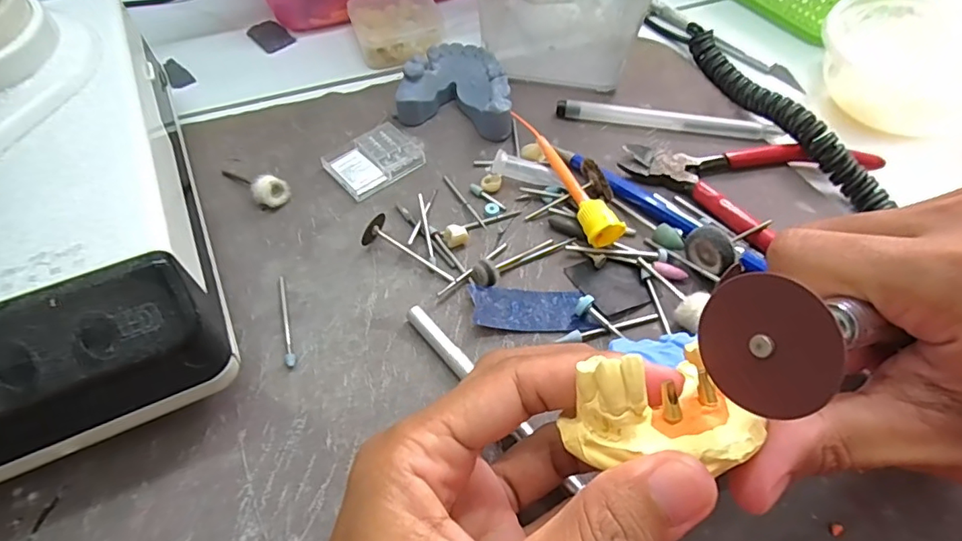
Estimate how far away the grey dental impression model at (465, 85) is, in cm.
30.0
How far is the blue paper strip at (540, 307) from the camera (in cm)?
23.0
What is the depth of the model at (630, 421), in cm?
13.1
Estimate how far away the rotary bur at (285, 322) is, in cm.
22.6
